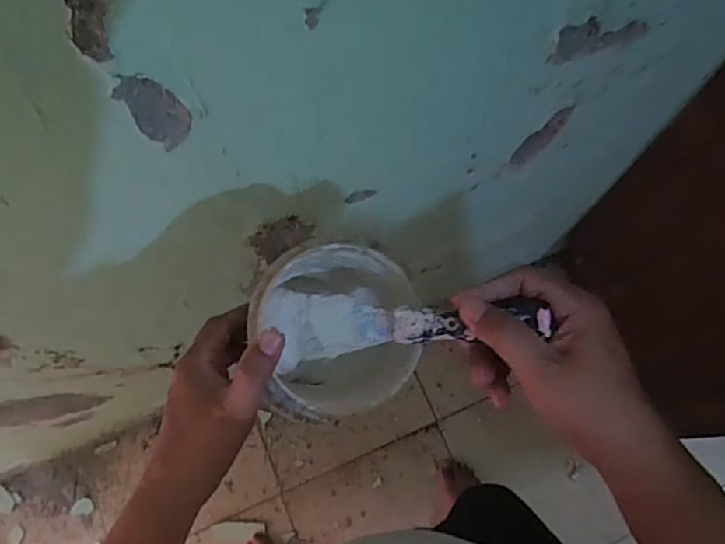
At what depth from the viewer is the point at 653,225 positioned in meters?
1.110

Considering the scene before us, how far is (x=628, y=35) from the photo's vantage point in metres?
0.593

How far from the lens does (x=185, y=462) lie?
35.3 cm

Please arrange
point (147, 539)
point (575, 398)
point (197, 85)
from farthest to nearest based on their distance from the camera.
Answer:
point (197, 85) > point (147, 539) > point (575, 398)

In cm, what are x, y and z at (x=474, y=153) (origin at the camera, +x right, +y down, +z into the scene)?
(14.2, -15.0, 70.1)

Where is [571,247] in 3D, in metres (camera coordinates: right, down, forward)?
(0.511, -0.060, 1.357)

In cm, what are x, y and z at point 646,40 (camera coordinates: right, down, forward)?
(31.8, -26.0, 62.1)

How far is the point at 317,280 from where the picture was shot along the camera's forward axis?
0.449 metres

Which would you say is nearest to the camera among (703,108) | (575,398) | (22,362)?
(575,398)

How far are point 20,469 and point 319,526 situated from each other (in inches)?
28.09

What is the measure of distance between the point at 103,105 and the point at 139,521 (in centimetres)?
28.3

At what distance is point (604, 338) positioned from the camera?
1.043 ft

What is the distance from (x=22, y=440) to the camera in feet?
4.246

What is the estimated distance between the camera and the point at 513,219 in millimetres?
1060

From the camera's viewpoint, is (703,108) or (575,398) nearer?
(575,398)

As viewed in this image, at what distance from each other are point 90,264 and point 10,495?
105.1 centimetres

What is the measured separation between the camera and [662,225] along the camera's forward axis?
3.577 feet

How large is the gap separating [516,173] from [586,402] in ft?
1.919

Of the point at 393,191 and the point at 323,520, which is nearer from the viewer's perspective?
the point at 393,191

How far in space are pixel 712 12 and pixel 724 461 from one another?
120.7 cm

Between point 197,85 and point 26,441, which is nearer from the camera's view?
point 197,85

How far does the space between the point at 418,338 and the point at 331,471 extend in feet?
3.478

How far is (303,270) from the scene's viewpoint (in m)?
0.435
